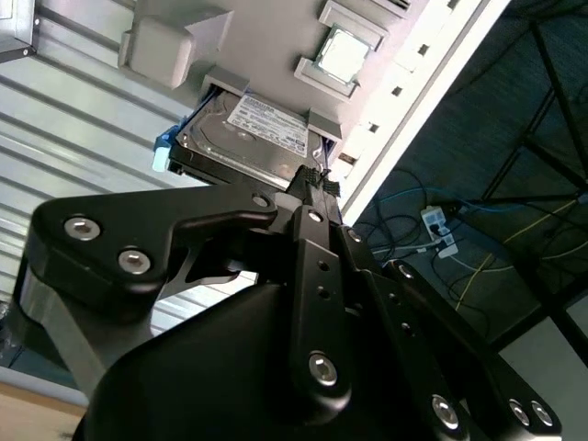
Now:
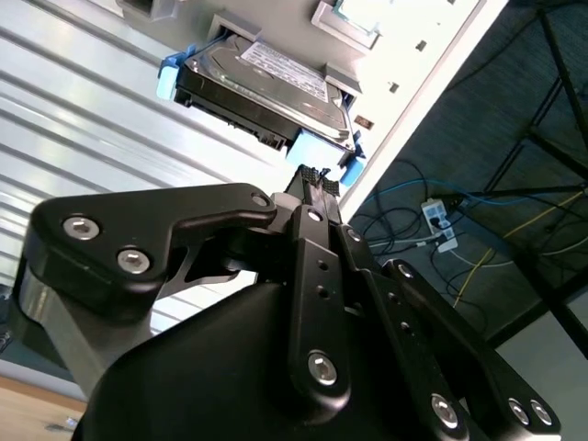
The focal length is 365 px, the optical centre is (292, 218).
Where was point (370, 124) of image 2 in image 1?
[354, 160]
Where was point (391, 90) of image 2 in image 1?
[372, 130]
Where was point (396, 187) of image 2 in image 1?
[395, 195]
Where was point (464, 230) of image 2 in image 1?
[463, 236]
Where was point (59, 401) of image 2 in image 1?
[71, 411]
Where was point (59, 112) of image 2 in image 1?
[68, 154]
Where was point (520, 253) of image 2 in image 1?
[520, 257]
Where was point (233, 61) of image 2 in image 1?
[220, 128]
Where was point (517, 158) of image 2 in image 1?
[514, 165]
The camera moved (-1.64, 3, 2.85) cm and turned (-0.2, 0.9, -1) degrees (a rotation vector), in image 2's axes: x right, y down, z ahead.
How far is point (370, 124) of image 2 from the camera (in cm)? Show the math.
Match in image 1: (354, 160)
Lens distortion: small
With the camera's turn undone = (354, 160) rotated by (0.2, -0.9, 1) degrees = (349, 160)
Shift in y = 160 − 124 = 36 px
Pixels from centre = 160 − 218 = -58 px
Depth = (focal length × move down − pixels from centre × move ahead) / shift = (365 × 3 − (-58) × 2.85) / 36 = (1095 − (-165.3)) / 36 = 1260.3 / 36 = 35.0 cm
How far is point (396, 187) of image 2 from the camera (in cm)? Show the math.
Match in image 1: (395, 195)
Lens distortion: small
With the camera's turn undone = (395, 195) rotated by (0.2, -0.9, 1) degrees = (389, 196)
Shift in y = 196 − 187 = 9 px, too small to triangulate
Depth ≈ 130.4 cm
